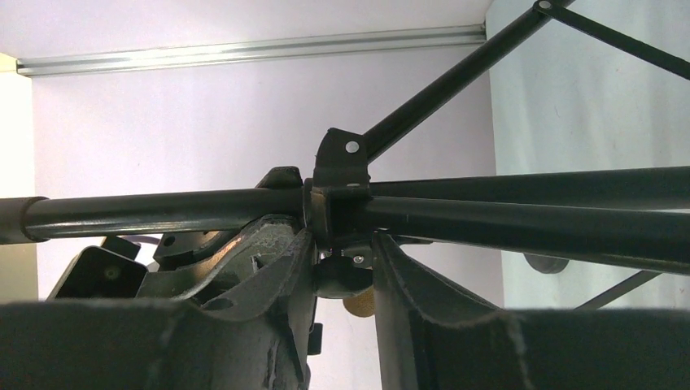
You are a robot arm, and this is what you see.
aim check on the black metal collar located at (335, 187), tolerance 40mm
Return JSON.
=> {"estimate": true}
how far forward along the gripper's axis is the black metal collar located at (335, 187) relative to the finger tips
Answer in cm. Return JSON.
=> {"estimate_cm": 0.8}
